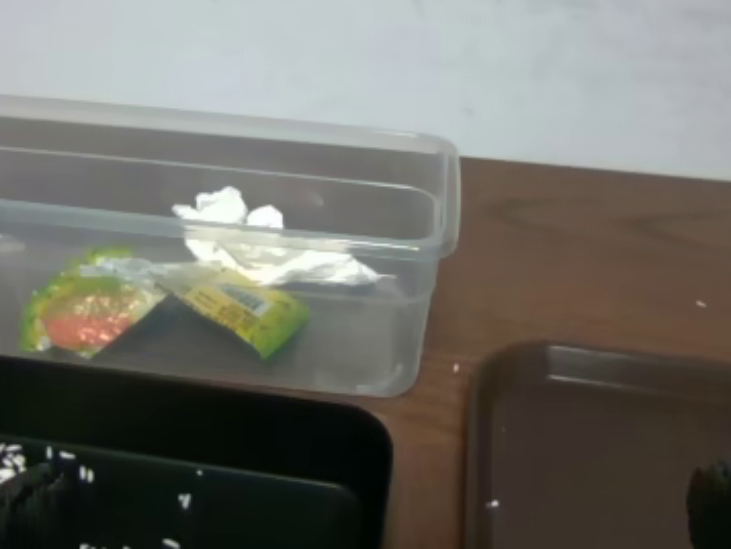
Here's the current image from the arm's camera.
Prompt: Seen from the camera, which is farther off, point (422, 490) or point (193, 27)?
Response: point (193, 27)

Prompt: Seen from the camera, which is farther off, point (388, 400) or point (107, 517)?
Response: point (388, 400)

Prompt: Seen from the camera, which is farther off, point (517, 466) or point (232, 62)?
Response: point (232, 62)

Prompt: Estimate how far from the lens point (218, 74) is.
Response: 23.2 inches

